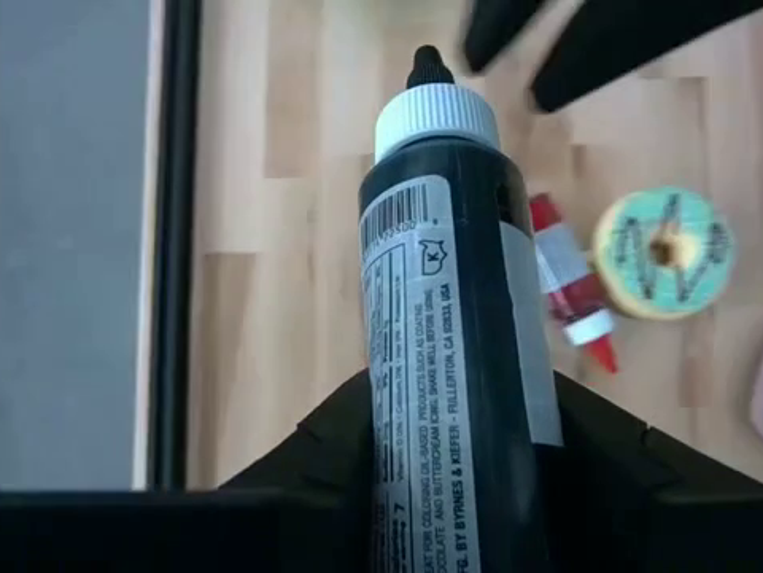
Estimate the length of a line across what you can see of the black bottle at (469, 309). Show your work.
Real span ~ 2.9 cm
Edges: (364, 312), (542, 307)
Span in pixels = sqrt((542 - 364)**2 + (312 - 307)**2) = 178 px
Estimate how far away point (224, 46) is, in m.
0.39
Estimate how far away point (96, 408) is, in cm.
131.0
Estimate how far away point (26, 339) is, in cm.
134.5
